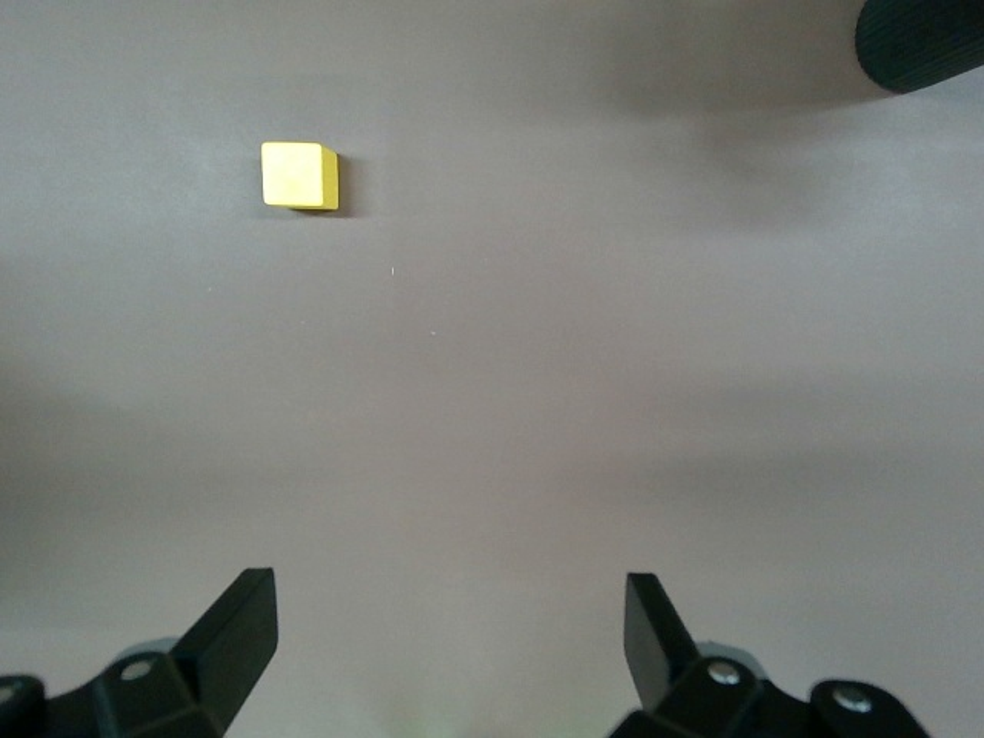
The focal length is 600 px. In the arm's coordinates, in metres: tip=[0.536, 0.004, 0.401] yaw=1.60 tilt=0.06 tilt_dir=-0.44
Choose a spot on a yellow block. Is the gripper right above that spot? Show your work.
Yellow block: pixel (299, 169)
Going straight down, the gripper lands at: (491, 362)
Offset right in the image ≈ -0.153 m
Offset up in the image ≈ 0.170 m
Image right, in the arm's axes = (cos(yaw), sin(yaw)) = (cos(1.60), sin(1.60)) = (-0.029, 1.000)
Image up, in the arm's axes = (-sin(yaw), cos(yaw)) = (-1.000, -0.029)
Move = offset right × image right + offset up × image up = -0.153 × (-0.029, 1.000) + 0.170 × (-1.000, -0.029) = (-0.166, -0.158) m
Goal = tip + move = (0.536, 0.004) + (-0.166, -0.158) = (0.370, -0.154) m
Distance to move = √((-0.166)² + (-0.158)²) = 0.229 m
Lined up (within 0.02 m)? 0.229 ≥ 0.02, so no
